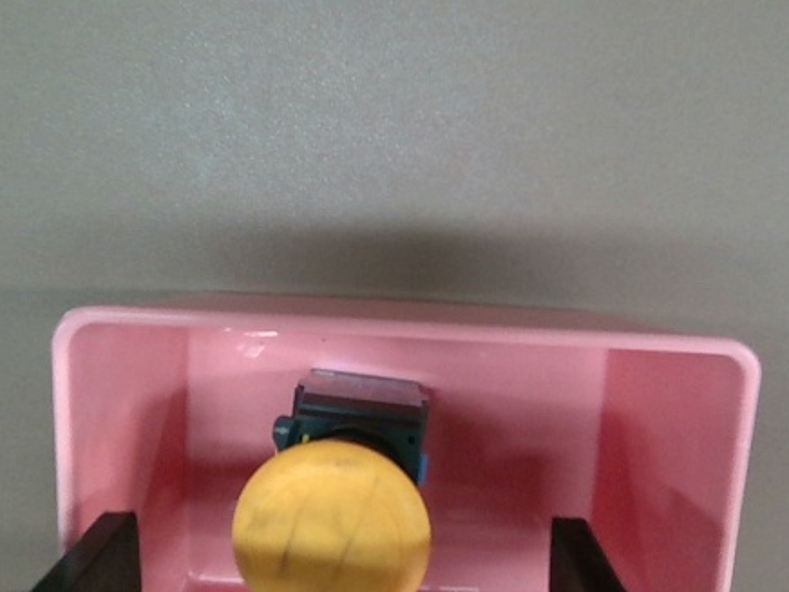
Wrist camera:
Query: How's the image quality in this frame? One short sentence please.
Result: The image is a bit soft and grainy.
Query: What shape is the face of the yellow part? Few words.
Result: Round, like a disc
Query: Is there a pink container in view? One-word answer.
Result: Yes
